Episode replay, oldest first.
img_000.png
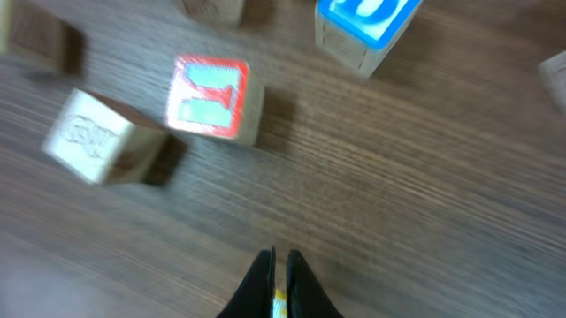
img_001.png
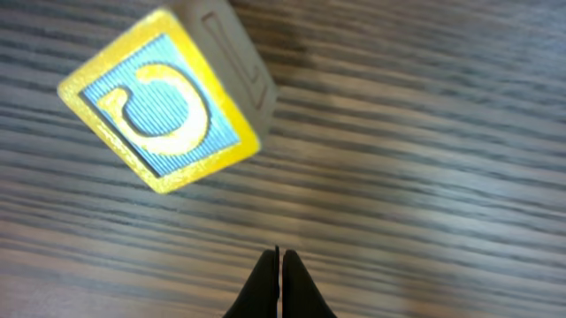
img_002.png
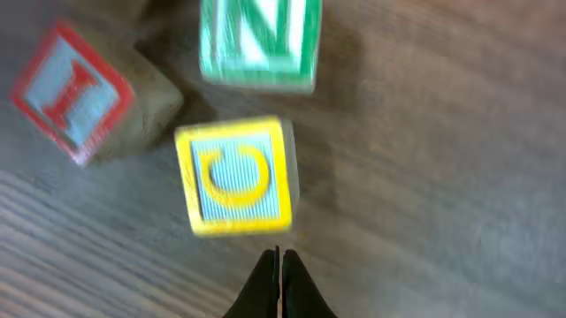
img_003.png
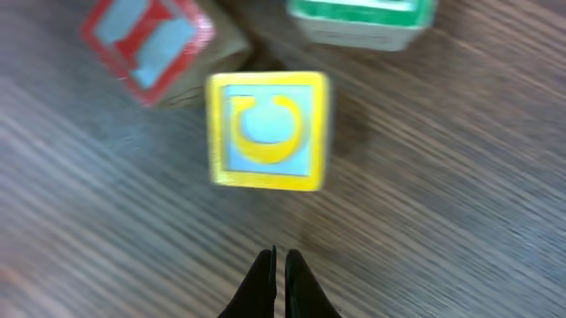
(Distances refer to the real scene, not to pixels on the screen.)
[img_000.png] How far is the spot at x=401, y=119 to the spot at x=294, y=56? About 5.8 centimeters, straight-line.
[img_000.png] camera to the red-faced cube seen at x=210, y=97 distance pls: About 10.8 centimeters.
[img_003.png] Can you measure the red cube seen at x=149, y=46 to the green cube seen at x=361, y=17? 5.3 centimeters
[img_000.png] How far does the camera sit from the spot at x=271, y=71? 13.7 centimeters, roughly.
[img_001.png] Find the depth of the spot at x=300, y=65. About 7.5 centimeters from the camera.
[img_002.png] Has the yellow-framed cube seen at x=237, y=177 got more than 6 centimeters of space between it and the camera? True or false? true
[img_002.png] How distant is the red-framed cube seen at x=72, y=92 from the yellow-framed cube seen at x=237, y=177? The distance is about 5.3 centimeters.
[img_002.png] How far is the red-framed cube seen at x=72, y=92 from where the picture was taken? That's 8.0 centimeters.
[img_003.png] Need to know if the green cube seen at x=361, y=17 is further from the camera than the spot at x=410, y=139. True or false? false
